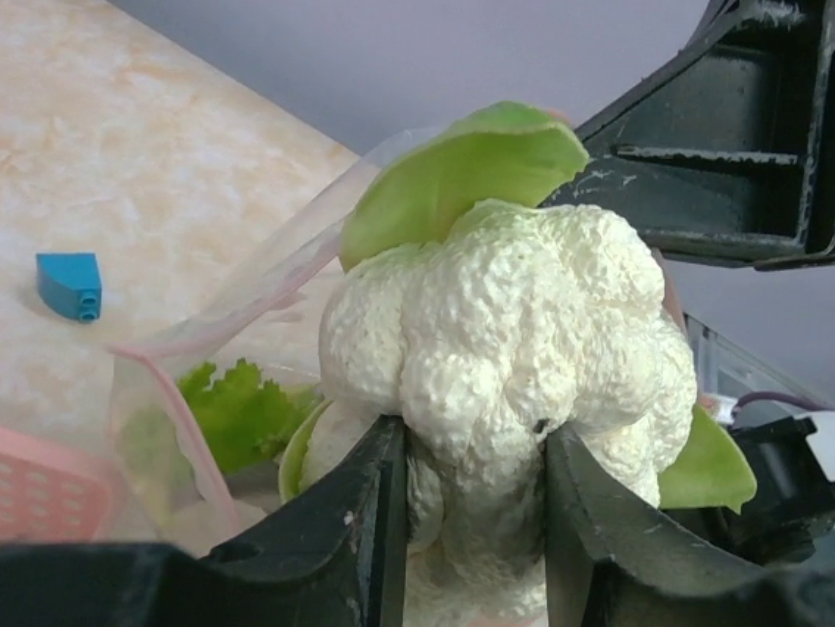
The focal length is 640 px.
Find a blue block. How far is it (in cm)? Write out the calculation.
Location: (71, 283)
Edge pixels: (68, 254), (70, 320)
Size in the image = sqrt((70 - 68)^2 + (320 - 254)^2) = 66 px
Actual size ≈ 4.1 cm
Depth = focal length * actual size / size in the image = 640 * 4.1 / 66 = 39.8 cm
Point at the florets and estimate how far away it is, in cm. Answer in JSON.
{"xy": [503, 324], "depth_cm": 12.6}
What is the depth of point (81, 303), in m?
0.39
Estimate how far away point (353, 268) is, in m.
0.15
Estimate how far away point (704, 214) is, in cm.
17.6
